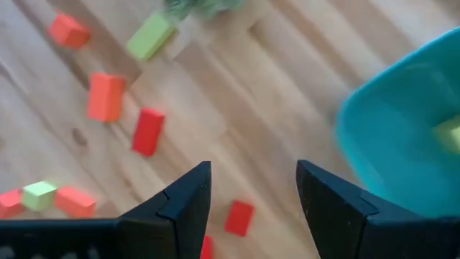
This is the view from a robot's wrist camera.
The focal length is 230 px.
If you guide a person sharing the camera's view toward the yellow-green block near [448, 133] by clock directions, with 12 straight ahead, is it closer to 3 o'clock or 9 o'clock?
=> 3 o'clock
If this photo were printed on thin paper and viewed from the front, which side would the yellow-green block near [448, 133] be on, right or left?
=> right
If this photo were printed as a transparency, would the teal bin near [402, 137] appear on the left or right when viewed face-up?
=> right
